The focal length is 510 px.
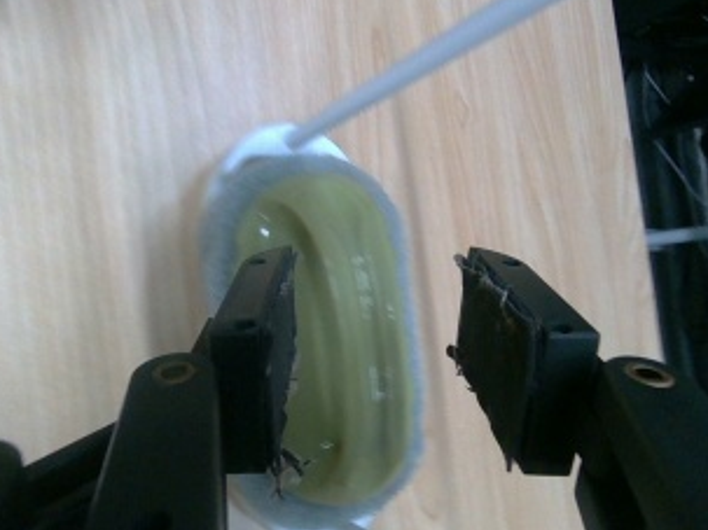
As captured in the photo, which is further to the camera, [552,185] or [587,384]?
[552,185]

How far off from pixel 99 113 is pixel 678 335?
194.3cm

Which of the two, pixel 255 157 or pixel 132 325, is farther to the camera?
pixel 255 157

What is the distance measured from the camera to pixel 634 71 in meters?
1.80

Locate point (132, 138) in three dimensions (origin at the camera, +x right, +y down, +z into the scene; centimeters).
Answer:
(-8.7, -4.9, 19.4)

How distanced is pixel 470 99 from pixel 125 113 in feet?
0.66

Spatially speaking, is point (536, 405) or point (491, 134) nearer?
point (536, 405)

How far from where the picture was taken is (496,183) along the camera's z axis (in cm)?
31.5

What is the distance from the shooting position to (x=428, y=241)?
0.918ft

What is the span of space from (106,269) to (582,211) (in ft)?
1.03

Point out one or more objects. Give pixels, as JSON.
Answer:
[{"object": "pale yellow-green bowl", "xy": [349, 279]}, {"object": "rack", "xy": [431, 52]}]

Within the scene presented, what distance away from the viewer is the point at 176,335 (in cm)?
19.7

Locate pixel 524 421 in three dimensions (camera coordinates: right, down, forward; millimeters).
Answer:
(26, 24, 77)

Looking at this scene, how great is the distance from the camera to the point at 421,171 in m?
0.28

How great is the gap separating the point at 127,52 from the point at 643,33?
2.15 m

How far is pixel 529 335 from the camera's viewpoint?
7.6 centimetres

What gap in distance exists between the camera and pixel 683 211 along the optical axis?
182.6 cm

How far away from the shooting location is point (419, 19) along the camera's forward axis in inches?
11.36
